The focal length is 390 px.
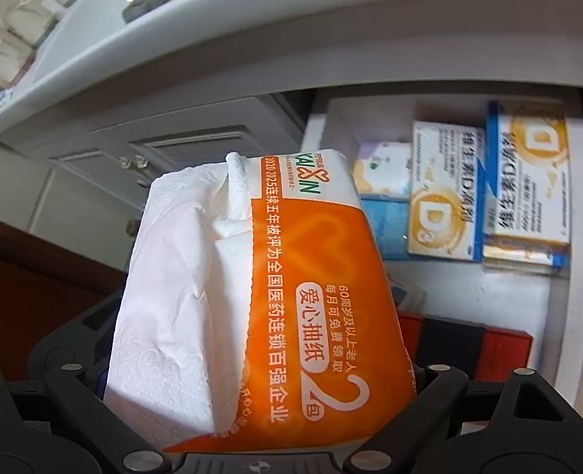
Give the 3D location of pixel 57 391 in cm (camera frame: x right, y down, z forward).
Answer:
(-5.2, 3.5, 6.9)

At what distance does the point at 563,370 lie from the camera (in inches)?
7.53

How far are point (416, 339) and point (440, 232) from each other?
0.098 m

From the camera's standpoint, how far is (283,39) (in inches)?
9.42

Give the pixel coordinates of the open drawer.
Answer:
(561, 312)

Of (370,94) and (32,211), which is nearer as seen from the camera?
(370,94)

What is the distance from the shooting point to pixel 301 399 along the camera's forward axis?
8.8 cm

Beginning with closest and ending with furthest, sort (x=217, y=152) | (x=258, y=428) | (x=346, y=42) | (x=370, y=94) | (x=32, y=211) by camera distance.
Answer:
(x=258, y=428)
(x=346, y=42)
(x=370, y=94)
(x=217, y=152)
(x=32, y=211)

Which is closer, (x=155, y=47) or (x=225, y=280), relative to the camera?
(x=225, y=280)

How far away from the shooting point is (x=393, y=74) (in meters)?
0.253

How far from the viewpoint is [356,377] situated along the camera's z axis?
0.300 feet

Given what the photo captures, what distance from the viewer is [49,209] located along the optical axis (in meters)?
0.760

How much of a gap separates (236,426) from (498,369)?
0.257 metres

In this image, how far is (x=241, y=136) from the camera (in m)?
0.416

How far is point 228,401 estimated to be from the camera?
0.088m

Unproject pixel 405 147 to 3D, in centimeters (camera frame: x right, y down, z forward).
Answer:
(12.5, -9.7, 39.6)

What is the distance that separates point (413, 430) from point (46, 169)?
91.1 centimetres

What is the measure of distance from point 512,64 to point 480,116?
121mm
